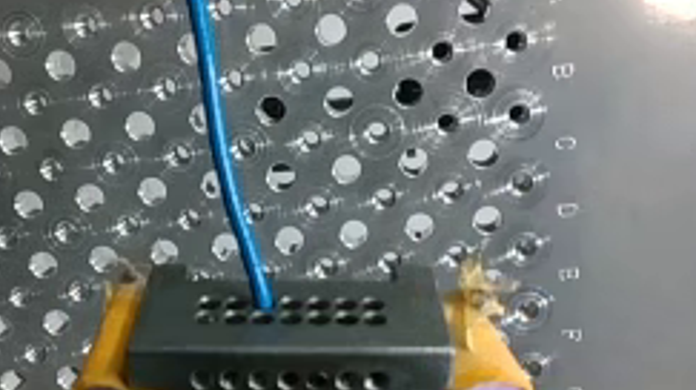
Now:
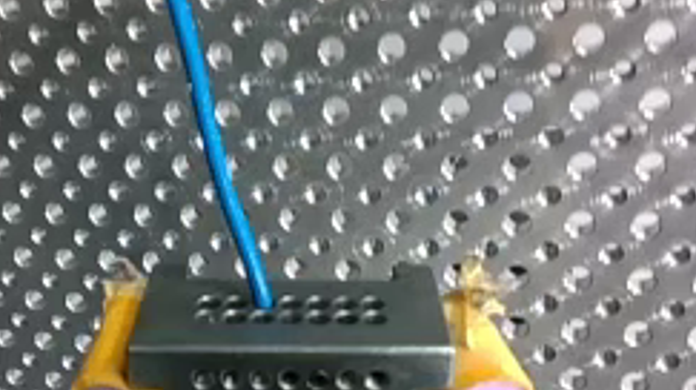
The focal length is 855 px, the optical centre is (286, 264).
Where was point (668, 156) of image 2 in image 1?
out of view
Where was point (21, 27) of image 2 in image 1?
out of view
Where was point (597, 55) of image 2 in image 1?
out of view
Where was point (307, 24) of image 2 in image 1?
out of view
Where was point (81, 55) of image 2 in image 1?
out of view
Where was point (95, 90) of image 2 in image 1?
out of view
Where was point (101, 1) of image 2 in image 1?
out of view
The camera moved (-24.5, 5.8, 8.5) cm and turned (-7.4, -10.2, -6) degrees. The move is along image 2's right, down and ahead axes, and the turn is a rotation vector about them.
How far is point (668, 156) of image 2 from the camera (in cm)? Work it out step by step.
Same point in image 1: out of view, so can't triangulate
Depth by eye ≈ 26.6 cm
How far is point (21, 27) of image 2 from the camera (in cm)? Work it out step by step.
Same point in image 1: out of view, so can't triangulate
Depth by eye ≈ 31.4 cm
